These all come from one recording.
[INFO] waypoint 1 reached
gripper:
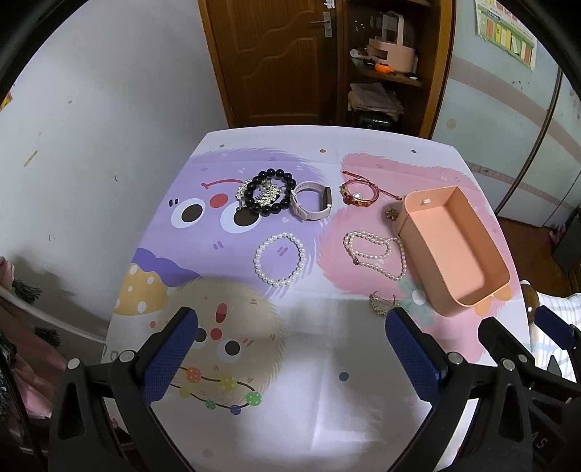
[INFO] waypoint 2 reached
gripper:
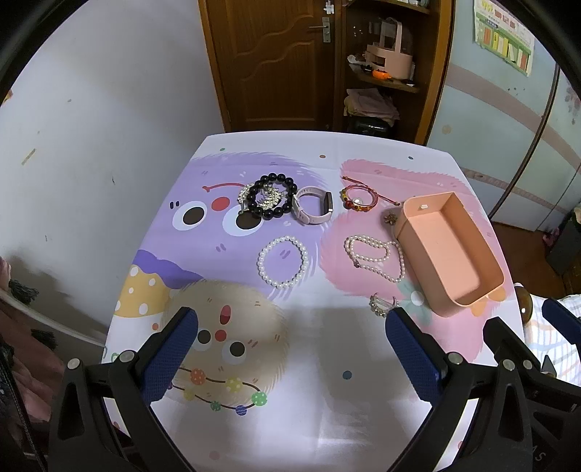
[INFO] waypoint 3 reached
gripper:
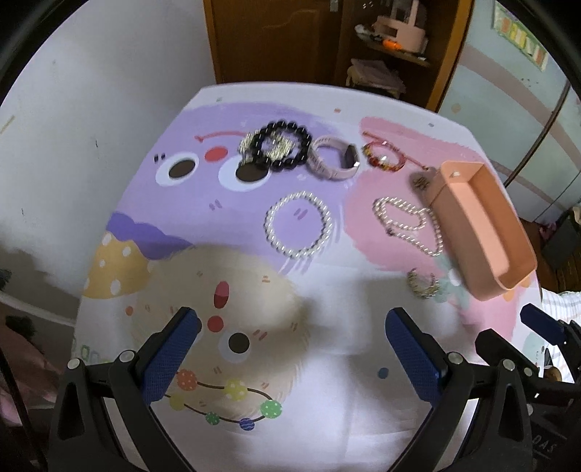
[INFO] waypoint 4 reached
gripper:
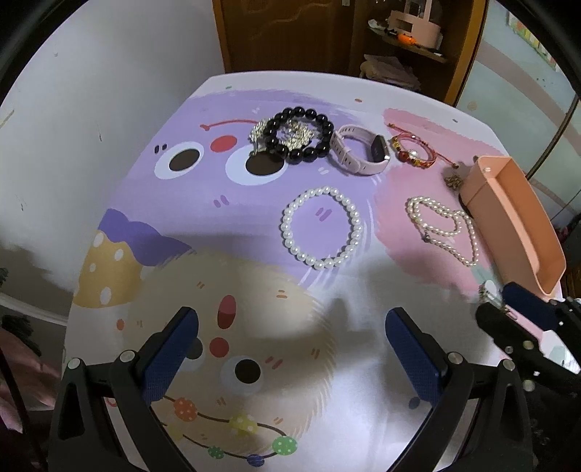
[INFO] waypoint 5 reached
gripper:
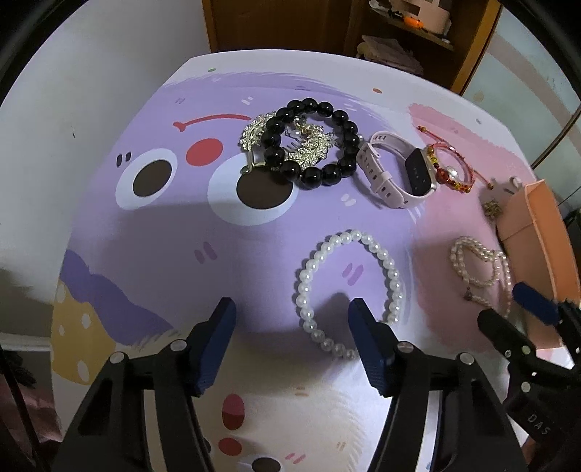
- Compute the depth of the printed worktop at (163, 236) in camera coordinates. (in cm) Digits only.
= 14.2
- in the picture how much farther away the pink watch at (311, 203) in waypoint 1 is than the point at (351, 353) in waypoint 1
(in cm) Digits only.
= 12.2
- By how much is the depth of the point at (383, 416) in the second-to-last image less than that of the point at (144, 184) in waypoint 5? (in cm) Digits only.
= 4.0
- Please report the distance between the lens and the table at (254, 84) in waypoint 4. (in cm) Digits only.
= 32.6
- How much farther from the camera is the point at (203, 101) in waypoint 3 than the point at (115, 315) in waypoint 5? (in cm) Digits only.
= 24.4
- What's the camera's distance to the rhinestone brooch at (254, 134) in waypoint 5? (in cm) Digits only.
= 16.9
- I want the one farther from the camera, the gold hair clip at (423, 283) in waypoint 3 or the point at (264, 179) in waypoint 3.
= point at (264, 179) in waypoint 3
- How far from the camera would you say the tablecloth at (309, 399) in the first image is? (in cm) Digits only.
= 19.8
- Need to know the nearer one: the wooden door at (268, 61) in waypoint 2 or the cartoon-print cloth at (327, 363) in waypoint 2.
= cartoon-print cloth
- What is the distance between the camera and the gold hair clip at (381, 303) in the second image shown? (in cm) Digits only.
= 26.0
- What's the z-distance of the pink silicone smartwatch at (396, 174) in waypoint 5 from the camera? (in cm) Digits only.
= 16.8
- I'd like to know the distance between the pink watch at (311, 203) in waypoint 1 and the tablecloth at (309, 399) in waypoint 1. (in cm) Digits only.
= 27.3
